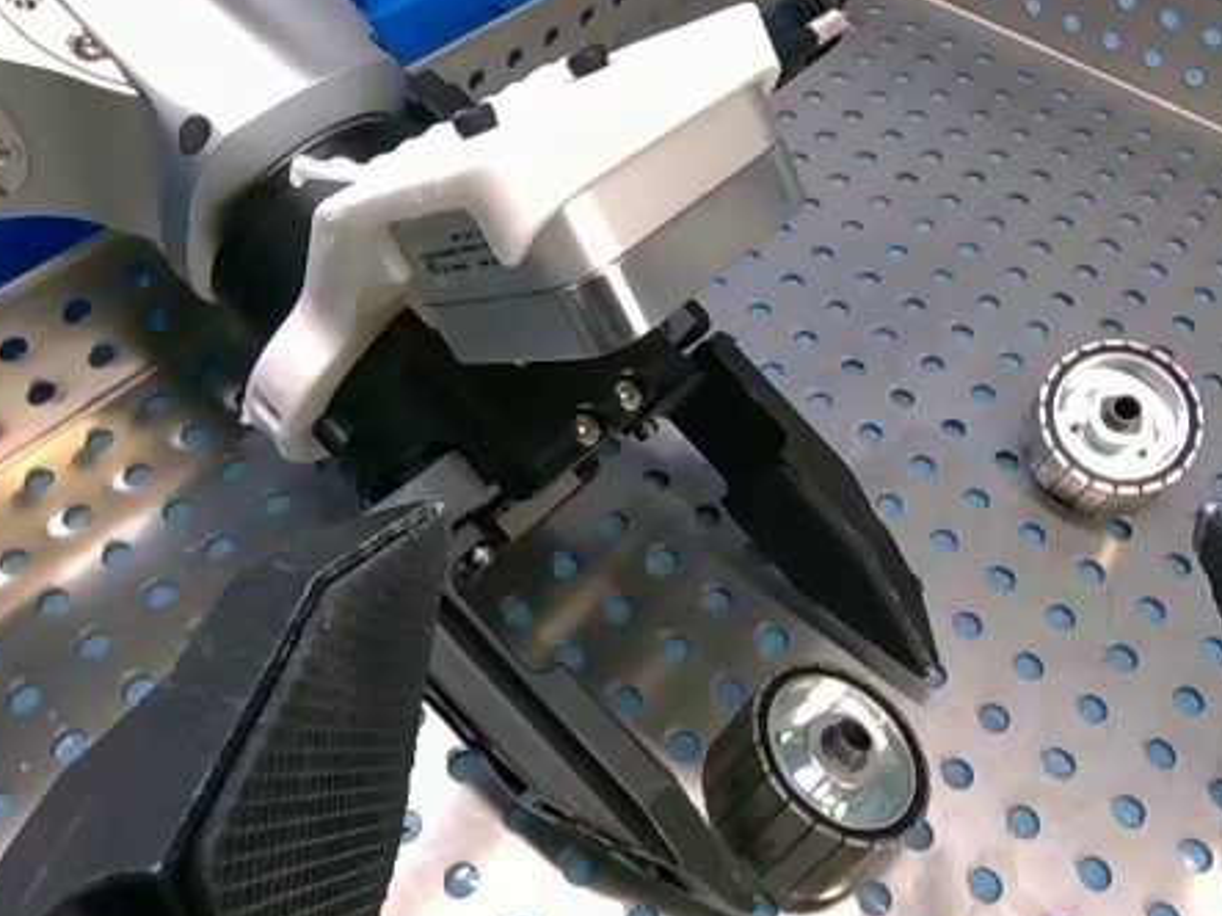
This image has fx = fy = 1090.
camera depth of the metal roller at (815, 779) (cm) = 18.1
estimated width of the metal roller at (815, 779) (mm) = 37
